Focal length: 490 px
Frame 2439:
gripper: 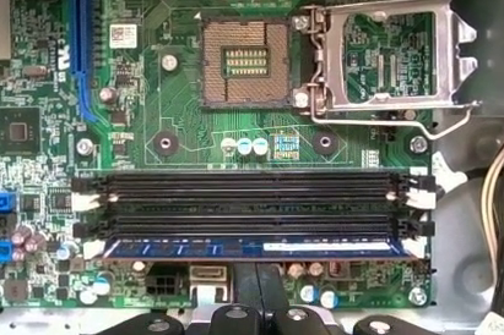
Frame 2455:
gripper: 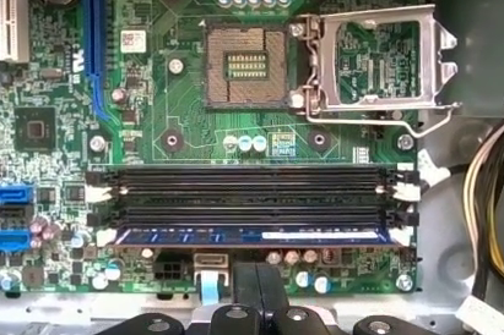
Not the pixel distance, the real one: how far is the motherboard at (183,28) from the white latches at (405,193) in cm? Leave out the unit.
13.6
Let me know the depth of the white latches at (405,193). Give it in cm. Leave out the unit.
23.0
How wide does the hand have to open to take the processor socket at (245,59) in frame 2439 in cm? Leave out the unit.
4.0
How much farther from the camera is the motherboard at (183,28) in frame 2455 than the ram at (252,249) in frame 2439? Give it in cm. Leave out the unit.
3.6
